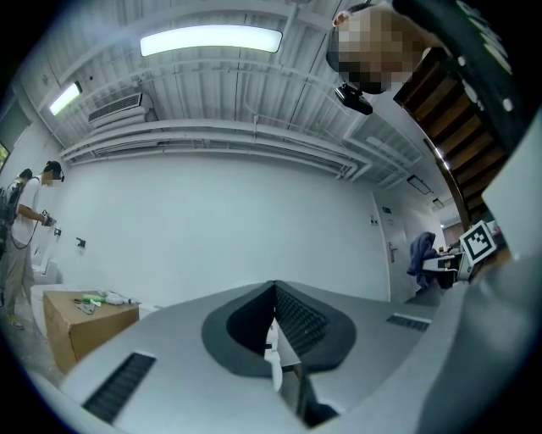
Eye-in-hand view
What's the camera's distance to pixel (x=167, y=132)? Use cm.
105.0 cm from the camera.
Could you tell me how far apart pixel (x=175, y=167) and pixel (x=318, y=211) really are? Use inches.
Straight line: 72.9 in.
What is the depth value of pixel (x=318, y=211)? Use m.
Maybe 1.504 m.
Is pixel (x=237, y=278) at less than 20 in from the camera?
No.
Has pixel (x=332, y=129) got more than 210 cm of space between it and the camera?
No.
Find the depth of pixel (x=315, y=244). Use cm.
It's 133.8 cm away.
